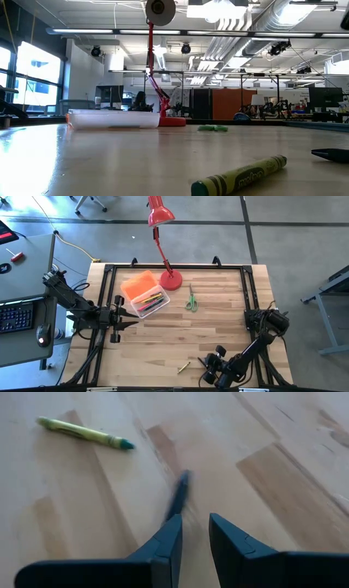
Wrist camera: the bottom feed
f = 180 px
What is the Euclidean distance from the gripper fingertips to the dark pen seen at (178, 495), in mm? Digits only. 23
